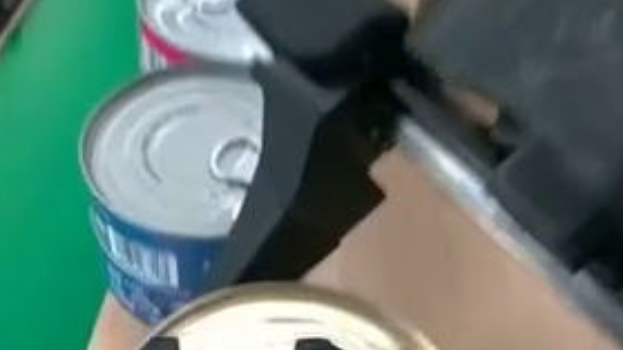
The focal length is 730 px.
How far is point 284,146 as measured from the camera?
17.5 cm

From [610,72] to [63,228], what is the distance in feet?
1.369

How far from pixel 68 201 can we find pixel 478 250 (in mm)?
296

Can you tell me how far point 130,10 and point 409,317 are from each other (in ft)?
1.504

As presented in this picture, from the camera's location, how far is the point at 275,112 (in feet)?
0.576

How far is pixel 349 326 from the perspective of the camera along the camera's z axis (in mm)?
174

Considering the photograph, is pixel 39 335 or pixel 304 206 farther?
pixel 39 335

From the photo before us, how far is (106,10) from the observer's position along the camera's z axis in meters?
0.637

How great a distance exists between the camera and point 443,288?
0.292 meters

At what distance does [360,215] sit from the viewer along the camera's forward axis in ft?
0.667

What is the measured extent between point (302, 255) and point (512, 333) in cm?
12.0

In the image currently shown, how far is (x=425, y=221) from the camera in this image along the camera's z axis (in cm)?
31.6

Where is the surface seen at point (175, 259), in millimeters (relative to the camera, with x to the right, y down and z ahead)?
(-44, 27, 227)

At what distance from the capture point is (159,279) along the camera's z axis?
23.6cm

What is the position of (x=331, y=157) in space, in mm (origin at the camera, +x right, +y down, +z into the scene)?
(4, -4, 178)

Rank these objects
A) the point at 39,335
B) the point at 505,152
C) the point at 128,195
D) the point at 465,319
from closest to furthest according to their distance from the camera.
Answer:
the point at 505,152 → the point at 128,195 → the point at 465,319 → the point at 39,335

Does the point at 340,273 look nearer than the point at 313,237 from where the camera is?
No

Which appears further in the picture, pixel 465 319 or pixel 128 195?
pixel 465 319

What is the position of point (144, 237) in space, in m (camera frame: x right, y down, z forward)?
(-0.053, 0.020, 0.222)

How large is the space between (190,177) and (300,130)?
0.072 m

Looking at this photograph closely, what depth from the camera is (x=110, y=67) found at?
0.585 metres

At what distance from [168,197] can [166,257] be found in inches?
0.76

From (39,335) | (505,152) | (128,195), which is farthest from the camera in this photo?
(39,335)
